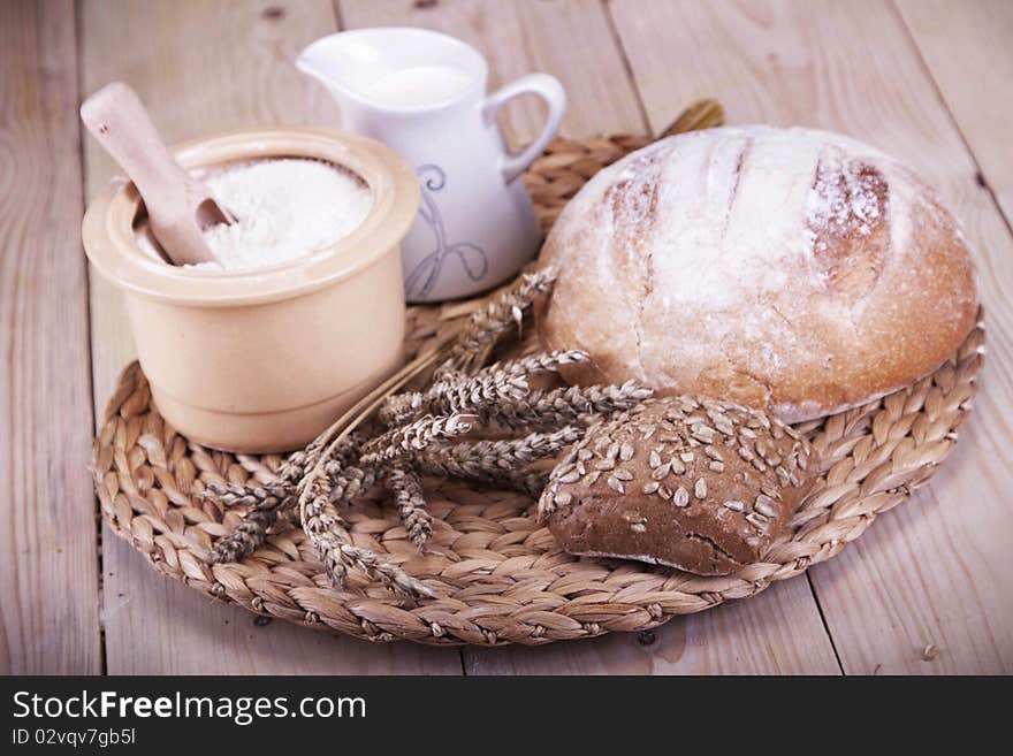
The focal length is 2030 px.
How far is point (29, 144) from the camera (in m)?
1.232
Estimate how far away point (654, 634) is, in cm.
89.0
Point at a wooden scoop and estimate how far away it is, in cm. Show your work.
Position in the image: (154, 174)
Edges: (99, 91), (212, 259)
Apparent span = √((212 − 99)² + (259 − 91)²) = 202 px
True span ≈ 9.2 cm
Depth = focal length × true span ÷ apparent span = 2030 × 9.2 ÷ 202 = 92.5 cm
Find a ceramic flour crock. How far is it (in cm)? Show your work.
Position in the image: (264, 314)
Edges: (151, 386), (418, 195)
Apparent span = √((418 − 151)² + (386 − 195)²) = 328 px
True span ≈ 15.0 cm
Depth = focal length × true span ÷ apparent span = 2030 × 15.0 ÷ 328 = 92.8 cm
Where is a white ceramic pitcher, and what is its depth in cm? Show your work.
Position in the image: (441, 149)
Edges: (381, 29), (508, 277)
Apparent span = √((508 − 381)² + (277 − 29)²) = 279 px
True span ≈ 14.3 cm
Depth = focal length × true span ÷ apparent span = 2030 × 14.3 ÷ 279 = 104.0 cm
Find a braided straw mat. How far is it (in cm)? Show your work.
Position in the image: (501, 524)
Edges: (114, 531), (950, 448)
Apparent span = √((950 − 114)² + (531 − 448)²) = 840 px
True span ≈ 37.6 cm
Depth = focal length × true span ÷ apparent span = 2030 × 37.6 ÷ 840 = 90.9 cm
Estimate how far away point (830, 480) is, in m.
0.922
